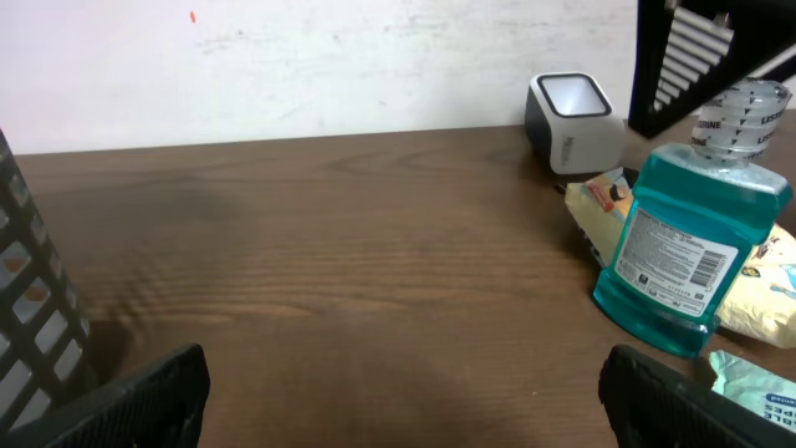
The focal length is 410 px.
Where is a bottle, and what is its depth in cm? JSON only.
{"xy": [712, 198], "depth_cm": 22.0}
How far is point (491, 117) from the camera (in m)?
0.604
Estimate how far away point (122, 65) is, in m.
0.524
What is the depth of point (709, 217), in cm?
22.3
